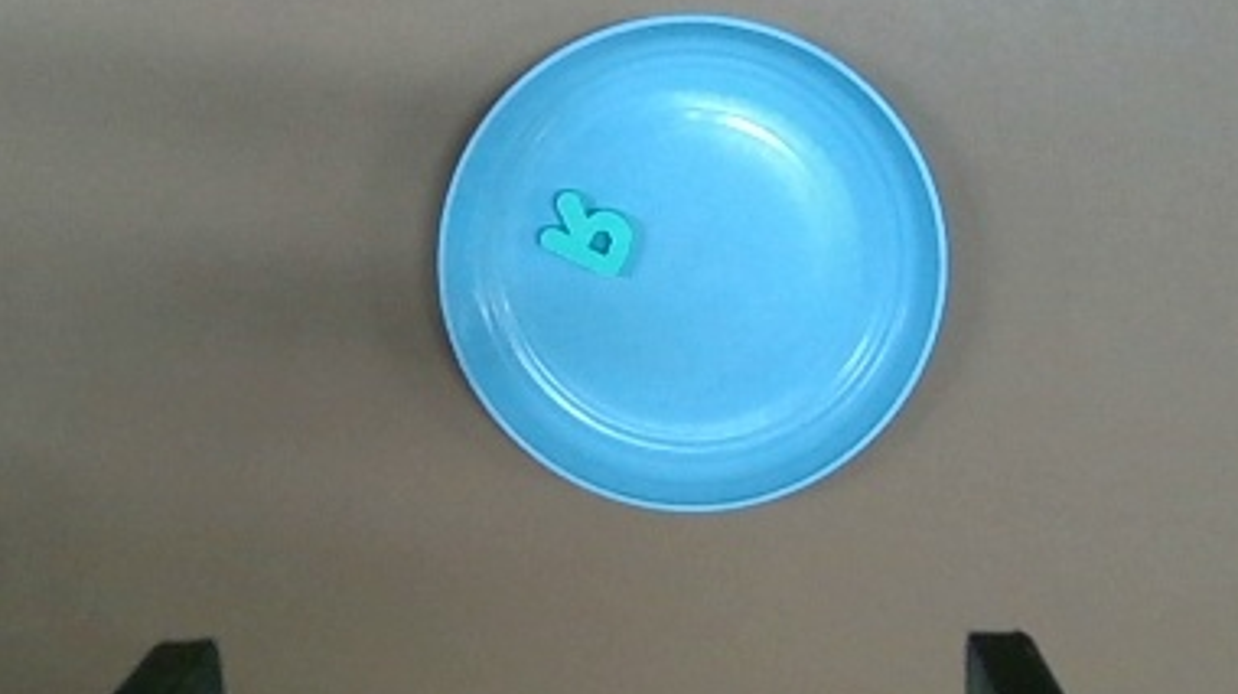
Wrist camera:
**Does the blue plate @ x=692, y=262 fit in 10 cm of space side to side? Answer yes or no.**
No.

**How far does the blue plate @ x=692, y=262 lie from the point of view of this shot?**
50.7 cm.

